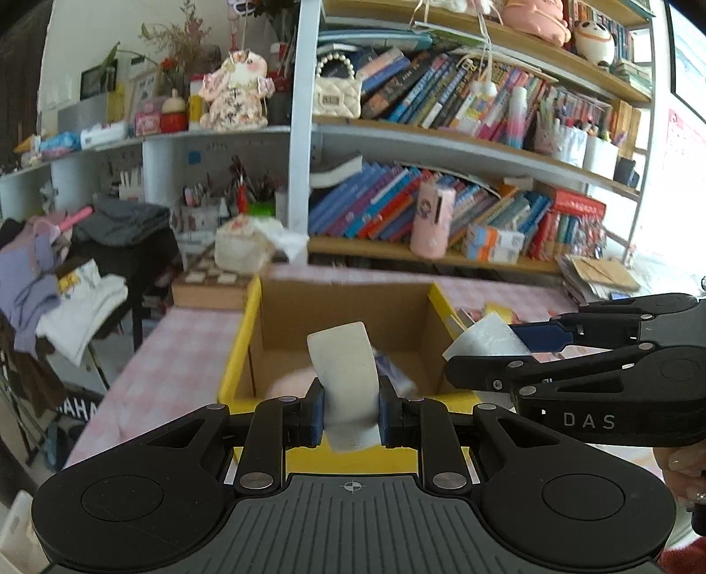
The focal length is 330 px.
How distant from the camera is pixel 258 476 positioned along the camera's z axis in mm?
61

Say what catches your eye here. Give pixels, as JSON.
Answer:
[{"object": "tall bookshelf", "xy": [463, 146]}]

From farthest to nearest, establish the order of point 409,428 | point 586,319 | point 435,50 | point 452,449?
point 435,50, point 586,319, point 409,428, point 452,449

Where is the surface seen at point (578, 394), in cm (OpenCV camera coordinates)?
(7.6, 3.1, 9.1)

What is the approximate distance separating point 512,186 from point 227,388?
31.67 inches

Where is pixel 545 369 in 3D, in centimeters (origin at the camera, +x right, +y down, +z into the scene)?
(7.8, 2.6, 11.7)

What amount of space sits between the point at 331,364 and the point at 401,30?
72.5 cm

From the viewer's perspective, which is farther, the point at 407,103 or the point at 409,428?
the point at 407,103

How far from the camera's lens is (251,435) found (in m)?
0.08

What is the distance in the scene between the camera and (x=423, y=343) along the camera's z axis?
468 millimetres

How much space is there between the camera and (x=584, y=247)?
2.467 ft

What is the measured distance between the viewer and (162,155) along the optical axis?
720mm

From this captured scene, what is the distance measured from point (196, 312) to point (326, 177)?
1.298 ft

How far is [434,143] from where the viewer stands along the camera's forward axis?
73.0 cm

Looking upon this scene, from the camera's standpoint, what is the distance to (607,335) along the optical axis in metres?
0.14

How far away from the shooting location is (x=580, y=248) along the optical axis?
2.477 feet

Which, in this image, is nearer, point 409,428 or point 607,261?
point 409,428

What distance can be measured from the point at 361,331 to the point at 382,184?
66.3 cm
